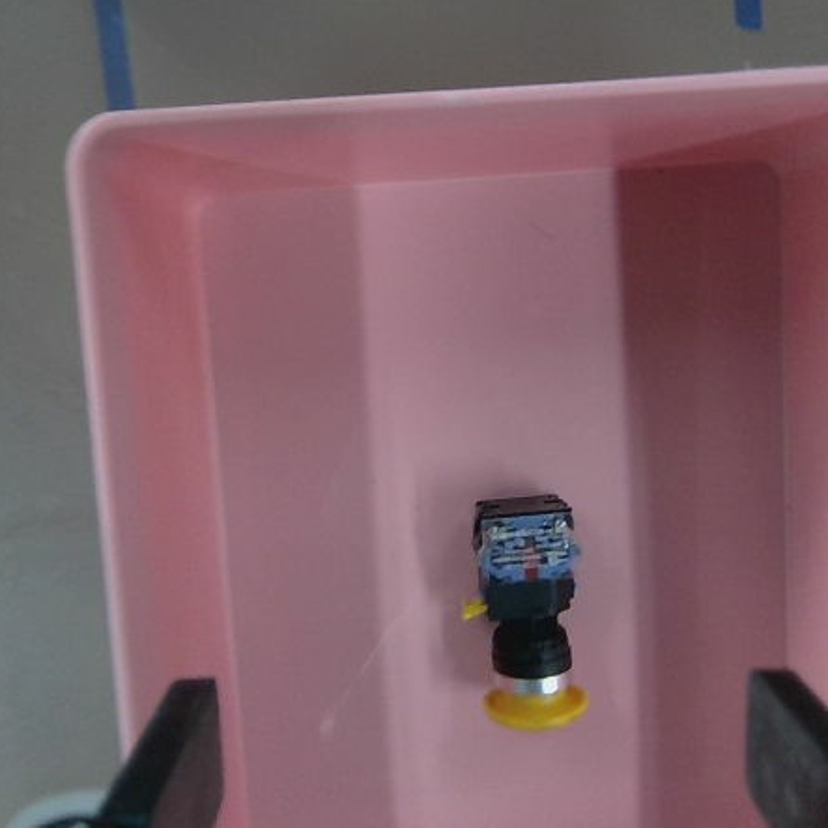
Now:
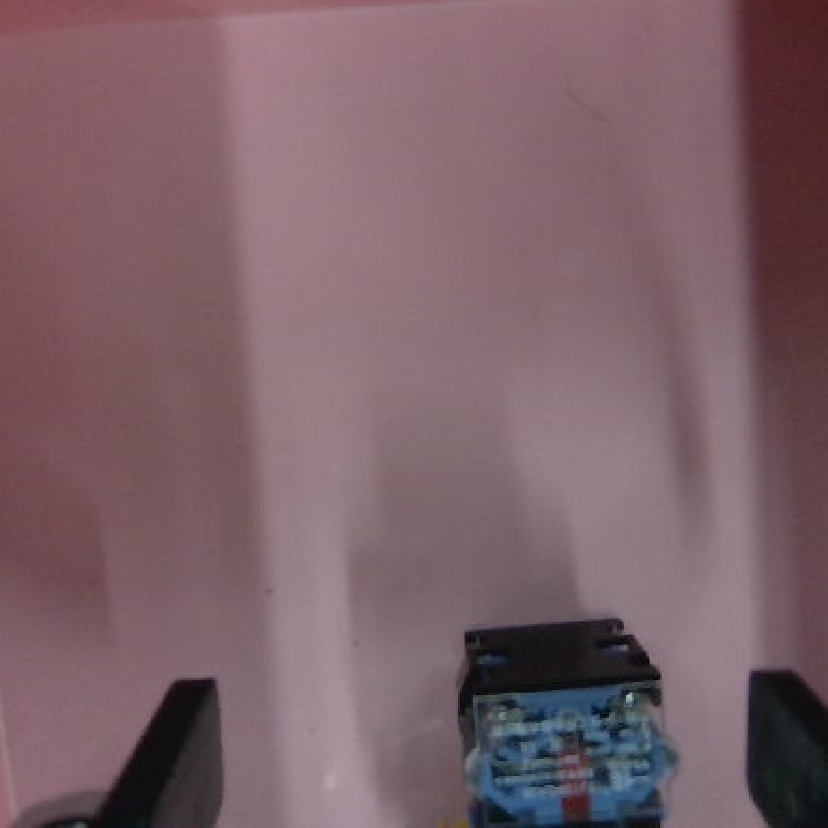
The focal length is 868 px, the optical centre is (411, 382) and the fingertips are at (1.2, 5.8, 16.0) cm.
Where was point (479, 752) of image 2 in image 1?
[484, 548]
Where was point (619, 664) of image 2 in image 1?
[553, 506]
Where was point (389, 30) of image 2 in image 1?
[440, 191]
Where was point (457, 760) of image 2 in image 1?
[472, 561]
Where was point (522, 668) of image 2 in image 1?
[505, 509]
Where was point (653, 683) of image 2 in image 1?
[569, 513]
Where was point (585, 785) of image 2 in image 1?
[536, 563]
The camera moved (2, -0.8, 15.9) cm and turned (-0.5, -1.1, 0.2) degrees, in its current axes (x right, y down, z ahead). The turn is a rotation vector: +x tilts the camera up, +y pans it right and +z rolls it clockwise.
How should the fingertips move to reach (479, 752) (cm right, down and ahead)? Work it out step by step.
In image 1: (484, 548)
Lens distortion: small
With the camera's turn undone = (484, 548) rotated by (0.5, 1.1, -0.2) degrees = (501, 540)
Shift in y = 540 − 752 = -212 px
Pixels from centre = 540 − 382 = 158 px
Depth = (focal length × move down − pixels from centre × move ahead) / shift = (868 × (-0.8) − 158 × 15.9) / (-212) = (-694.4 − 2512.2) / (-212) = -3206.6 / (-212) = 15.1 cm
Right of the camera = (x − centre x) × depth / focal length = (479 − 411) × 15.1 / 868 = 1.2 cm
Down from the camera = (y − centre y) × depth / focal length = (752 − 382) × 15.1 / 868 = 6.4 cm
Offset = (right, down, depth) − fingertips = (1.2, 6.4, 15.1) − (1.2, 5.8, 16.0) = (0.0, 0.6, -0.9) cm
If I closed now, would that point be between the fingertips? yes
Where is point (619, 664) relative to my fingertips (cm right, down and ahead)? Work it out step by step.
In image 1: (553, 506)
Lens distortion: small
With the camera's turn undone = (553, 506) rotated by (0.5, 1.1, -0.2) degrees = (570, 498)
Shift in y = 498 − 664 = -166 px
Pixels from centre = 498 − 382 = 116 px
Depth = (focal length × move down − pixels from centre × move ahead) / shift = (868 × (-0.8) − 116 × 15.9) / (-166) = (-694.4 − 1844.4) / (-166) = -2538.8 / (-166) = 15.3 cm
Right of the camera = (x − centre x) × depth / focal length = (619 − 411) × 15.3 / 868 = 3.7 cm
Down from the camera = (y − centre y) × depth / focal length = (664 − 382) × 15.3 / 868 = 5.0 cm
Offset = (right, down, depth) − fingertips = (3.7, 5.0, 15.3) − (1.2, 5.8, 16.0) = (2.5, -0.8, -0.7) cm
If I closed now, would that point be between the fingertips? maybe
